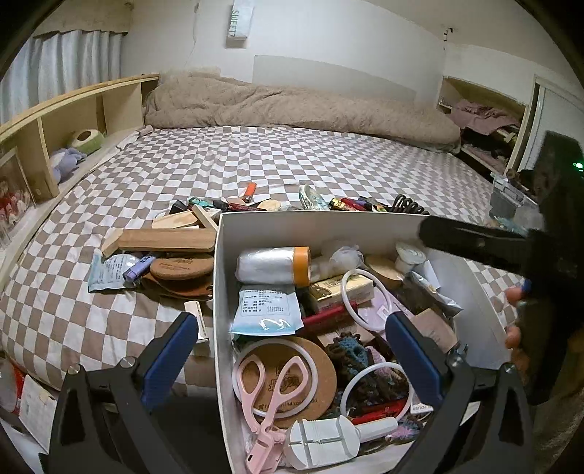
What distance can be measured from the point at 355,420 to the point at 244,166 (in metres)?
0.651

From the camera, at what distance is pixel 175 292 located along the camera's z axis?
0.829 feet

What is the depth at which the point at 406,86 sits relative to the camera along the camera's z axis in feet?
3.696

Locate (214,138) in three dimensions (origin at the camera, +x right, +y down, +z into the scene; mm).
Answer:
(-306, -456, 796)

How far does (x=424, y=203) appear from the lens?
0.593 meters

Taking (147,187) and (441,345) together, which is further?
(147,187)

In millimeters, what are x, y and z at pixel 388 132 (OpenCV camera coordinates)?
(549, -657, 1038)

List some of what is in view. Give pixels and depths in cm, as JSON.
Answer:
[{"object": "cork brush", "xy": [181, 268], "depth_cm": 26.5}, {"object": "flat packet", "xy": [266, 305], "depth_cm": 22.1}, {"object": "purple lighter", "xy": [138, 265], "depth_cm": 27.0}, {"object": "cork disc", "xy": [326, 378], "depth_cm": 19.0}, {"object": "checked bed", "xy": [292, 161], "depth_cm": 68.1}, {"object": "white box", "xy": [364, 225], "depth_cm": 28.0}]

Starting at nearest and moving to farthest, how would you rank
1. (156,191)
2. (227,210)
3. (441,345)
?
1. (441,345)
2. (227,210)
3. (156,191)

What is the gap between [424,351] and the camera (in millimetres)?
70

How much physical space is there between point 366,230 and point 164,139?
88.9cm

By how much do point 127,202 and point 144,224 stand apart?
4.74 inches

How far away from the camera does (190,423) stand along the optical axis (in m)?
0.164

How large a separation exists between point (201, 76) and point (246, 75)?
0.987 feet

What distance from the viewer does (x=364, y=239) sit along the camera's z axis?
29.4 cm

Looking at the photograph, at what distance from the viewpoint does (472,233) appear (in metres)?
0.083

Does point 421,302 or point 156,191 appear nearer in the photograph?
point 421,302

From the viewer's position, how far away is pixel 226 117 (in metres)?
0.919
